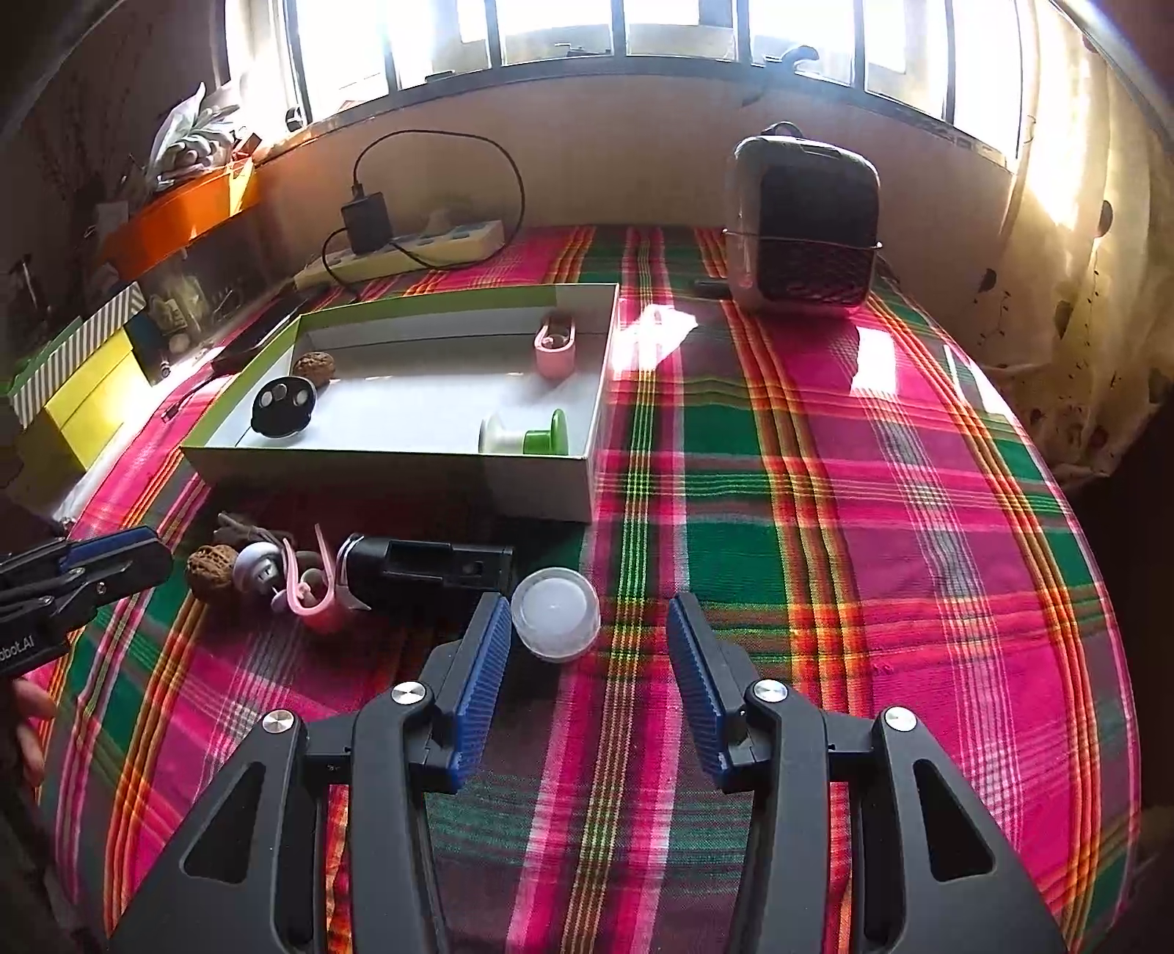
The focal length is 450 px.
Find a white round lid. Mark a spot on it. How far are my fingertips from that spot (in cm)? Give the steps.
Where the fingertips would meet: at (587, 616), depth ≈ 12.9 cm
White round lid: at (556, 604), depth ≈ 13.5 cm
Forward = object depth - fingertip depth = 13.5 - 12.9 = 0.6 cm
Right of the fingertips ≈ -0.9 cm
Down from the fingertips ≈ -0.2 cm
Total distance = sqrt(forward^2 + right^2 + down^2) = sqrt(0.6^2 + (-0.9)^2 + (-0.2)^2) = 1.1 cm
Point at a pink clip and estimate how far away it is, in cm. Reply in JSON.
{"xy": [552, 343], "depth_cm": 23.7}
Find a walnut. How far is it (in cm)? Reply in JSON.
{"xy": [210, 568], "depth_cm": 13.9}
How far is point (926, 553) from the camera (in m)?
0.151
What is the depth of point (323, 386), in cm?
26.2
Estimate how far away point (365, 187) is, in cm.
44.2
